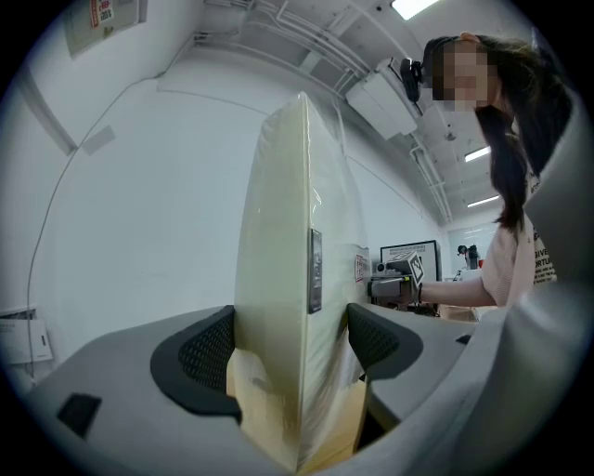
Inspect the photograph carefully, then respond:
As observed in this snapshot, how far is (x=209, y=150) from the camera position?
1.988ft

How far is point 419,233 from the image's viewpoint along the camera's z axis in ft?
6.456

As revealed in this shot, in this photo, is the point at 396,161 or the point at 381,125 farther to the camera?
the point at 396,161

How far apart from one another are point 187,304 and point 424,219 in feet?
12.174

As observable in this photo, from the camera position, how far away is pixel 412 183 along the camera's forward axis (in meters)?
2.253

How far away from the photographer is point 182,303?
0.457 metres

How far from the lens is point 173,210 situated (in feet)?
1.623

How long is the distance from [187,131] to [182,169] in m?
0.259

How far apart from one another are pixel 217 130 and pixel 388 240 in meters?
1.688

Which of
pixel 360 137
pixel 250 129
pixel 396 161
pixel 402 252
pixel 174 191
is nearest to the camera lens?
pixel 174 191

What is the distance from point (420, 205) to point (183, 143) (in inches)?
143.40

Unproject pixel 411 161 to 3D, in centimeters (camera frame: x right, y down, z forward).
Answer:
(247.1, -164.1, 229.4)

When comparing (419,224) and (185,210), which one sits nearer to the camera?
(185,210)

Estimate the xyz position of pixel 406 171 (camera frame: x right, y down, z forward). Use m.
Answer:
(2.124, -1.283, 2.169)

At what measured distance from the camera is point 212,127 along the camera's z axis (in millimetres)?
618

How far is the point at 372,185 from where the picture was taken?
133.1cm

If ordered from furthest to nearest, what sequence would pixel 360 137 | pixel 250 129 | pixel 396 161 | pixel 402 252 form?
1. pixel 396 161
2. pixel 360 137
3. pixel 402 252
4. pixel 250 129

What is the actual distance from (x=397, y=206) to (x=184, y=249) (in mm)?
2173

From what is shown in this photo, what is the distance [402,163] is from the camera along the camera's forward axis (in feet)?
6.967

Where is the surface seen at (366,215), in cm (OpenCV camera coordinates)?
(61.3, -19.7, 115.6)

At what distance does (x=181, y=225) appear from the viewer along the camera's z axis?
0.509 m

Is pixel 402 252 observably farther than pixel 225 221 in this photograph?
Yes

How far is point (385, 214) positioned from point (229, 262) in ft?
5.014
